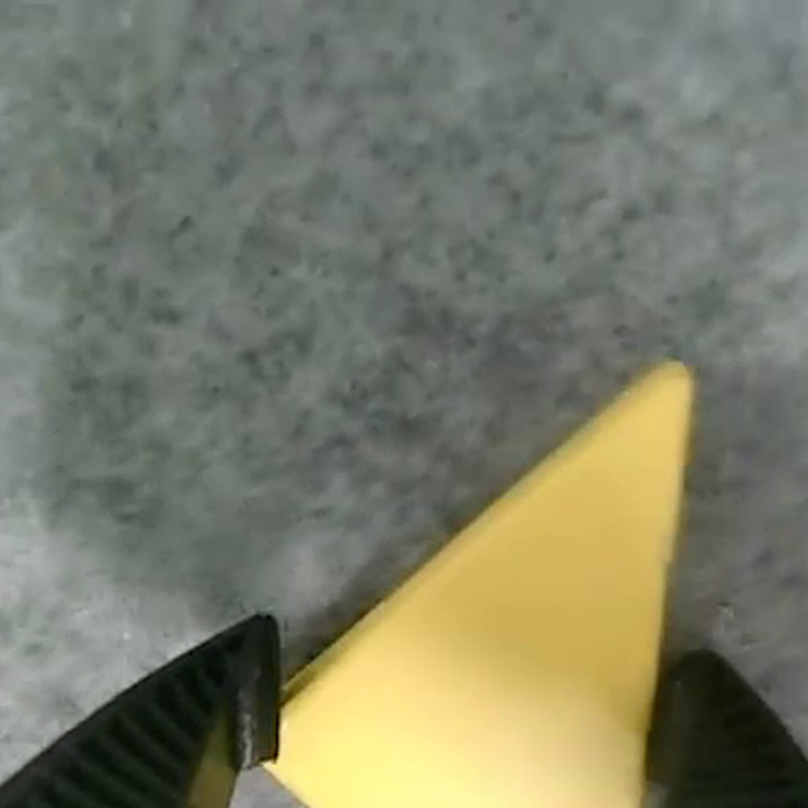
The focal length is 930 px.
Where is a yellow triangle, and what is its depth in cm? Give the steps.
Position in the image: (464, 736)
Edge pixels: (333, 647), (653, 686)
Apparent size = √((653 - 333)² + (686 - 647)²) = 322 px
Physical size ≈ 3.7 cm
Depth = focal length × physical size / apparent size = 930 × 3.7 / 322 = 10.7 cm
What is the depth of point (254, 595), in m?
0.115
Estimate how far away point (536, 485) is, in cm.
10.3
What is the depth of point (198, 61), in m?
0.097
